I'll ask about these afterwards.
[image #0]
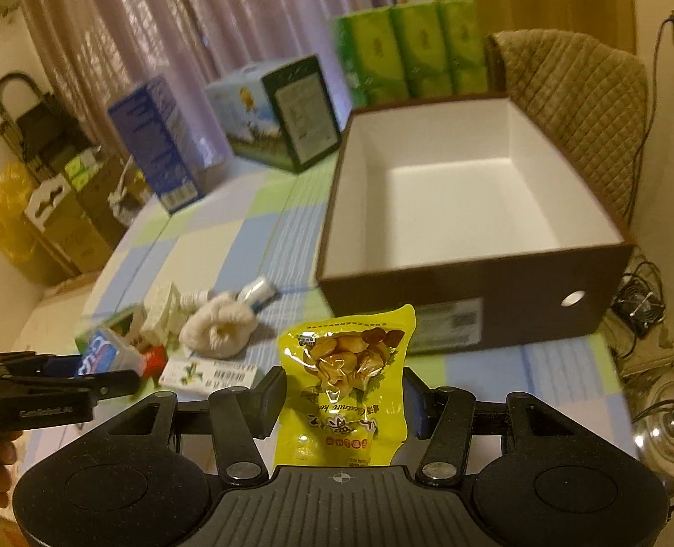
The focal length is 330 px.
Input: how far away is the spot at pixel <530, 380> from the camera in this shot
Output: ~248mm
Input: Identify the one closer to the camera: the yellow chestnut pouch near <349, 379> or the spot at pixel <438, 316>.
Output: the yellow chestnut pouch near <349, 379>
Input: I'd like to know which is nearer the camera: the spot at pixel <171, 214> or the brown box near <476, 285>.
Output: the brown box near <476, 285>
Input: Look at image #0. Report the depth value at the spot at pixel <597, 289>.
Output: ~210mm
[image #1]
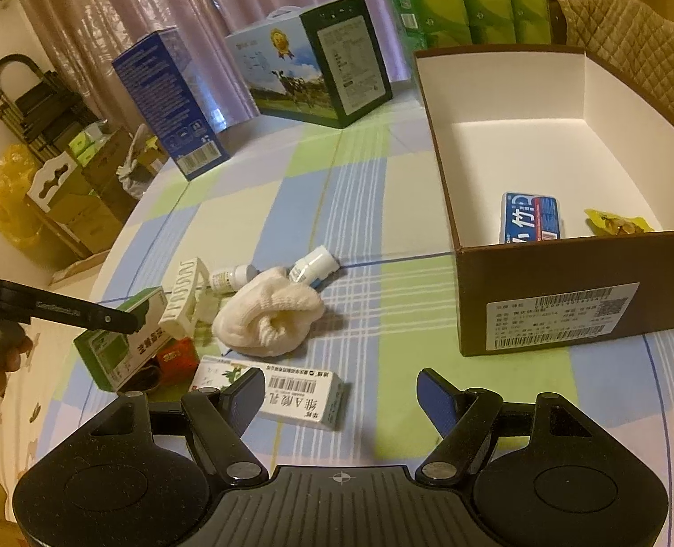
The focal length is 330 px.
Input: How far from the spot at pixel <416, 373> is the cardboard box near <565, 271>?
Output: ~133mm
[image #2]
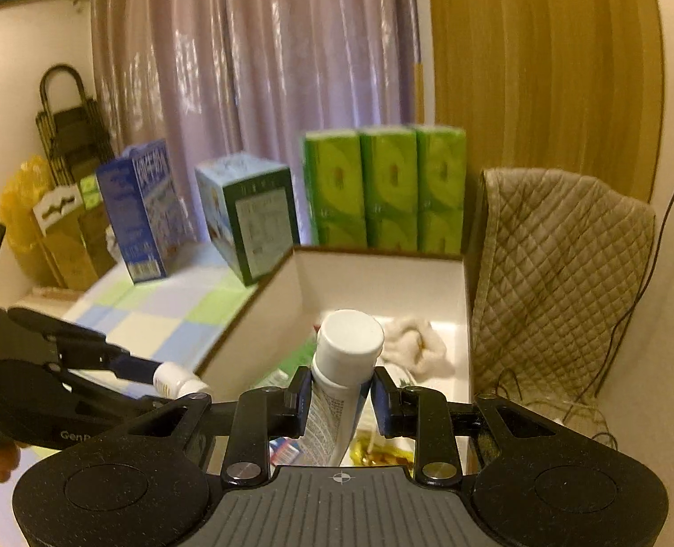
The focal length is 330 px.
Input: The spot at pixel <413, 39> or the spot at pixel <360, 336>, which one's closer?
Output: the spot at pixel <360, 336>
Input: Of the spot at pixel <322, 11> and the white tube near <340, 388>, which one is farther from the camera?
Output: the spot at pixel <322, 11>
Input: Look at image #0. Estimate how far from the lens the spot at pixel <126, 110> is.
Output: ~484mm
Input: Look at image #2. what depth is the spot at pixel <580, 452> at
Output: ~51mm
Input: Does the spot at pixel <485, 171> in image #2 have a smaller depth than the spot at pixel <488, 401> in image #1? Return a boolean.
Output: false
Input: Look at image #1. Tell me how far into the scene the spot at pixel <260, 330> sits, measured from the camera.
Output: ~250mm
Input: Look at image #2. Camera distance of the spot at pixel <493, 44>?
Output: ~438mm
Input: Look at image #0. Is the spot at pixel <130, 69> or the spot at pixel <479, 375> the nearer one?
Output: the spot at pixel <479, 375>
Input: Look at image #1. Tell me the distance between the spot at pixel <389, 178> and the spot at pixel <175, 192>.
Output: ~408mm
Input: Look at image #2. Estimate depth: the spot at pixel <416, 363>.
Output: ~385mm
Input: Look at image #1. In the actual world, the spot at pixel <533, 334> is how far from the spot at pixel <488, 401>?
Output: ~137mm
